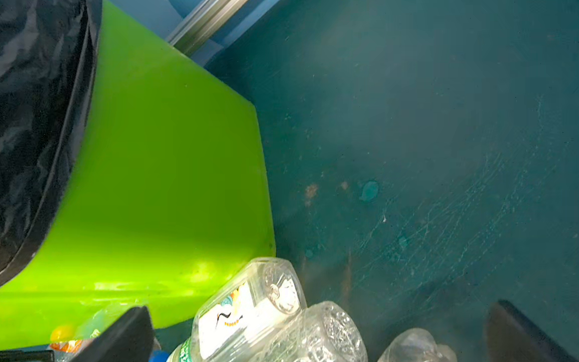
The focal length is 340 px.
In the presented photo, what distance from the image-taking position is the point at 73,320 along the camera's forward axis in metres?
0.307

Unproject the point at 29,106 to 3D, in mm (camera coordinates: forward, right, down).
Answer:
(204, -154, -43)

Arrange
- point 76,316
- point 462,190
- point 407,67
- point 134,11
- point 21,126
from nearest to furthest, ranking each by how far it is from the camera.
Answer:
point 21,126 → point 462,190 → point 76,316 → point 407,67 → point 134,11

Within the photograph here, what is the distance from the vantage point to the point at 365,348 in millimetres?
287

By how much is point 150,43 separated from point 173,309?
0.247m

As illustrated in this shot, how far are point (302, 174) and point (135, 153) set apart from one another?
0.574 ft

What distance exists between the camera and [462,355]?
0.827 feet

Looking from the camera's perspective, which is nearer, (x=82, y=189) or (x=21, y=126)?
(x=21, y=126)

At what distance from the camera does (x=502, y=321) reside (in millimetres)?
92

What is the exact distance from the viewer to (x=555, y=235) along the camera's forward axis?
0.750 ft

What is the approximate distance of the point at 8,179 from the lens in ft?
0.626

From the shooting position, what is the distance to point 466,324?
253mm

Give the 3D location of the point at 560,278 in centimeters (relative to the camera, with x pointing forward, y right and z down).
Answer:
(22.4, 17.8, 5.8)

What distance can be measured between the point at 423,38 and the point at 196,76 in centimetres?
24.1

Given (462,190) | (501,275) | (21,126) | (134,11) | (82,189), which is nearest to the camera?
(21,126)

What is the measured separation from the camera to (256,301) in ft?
0.980

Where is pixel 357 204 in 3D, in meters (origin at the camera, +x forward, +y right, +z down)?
(0.328, 0.066, 0.018)

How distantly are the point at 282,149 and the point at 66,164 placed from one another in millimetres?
230

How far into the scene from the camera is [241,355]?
1.037ft

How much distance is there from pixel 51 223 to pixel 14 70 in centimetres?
8.7

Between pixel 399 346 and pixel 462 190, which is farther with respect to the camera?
pixel 462 190

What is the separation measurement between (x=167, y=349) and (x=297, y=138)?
0.918 feet

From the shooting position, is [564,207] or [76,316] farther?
[76,316]
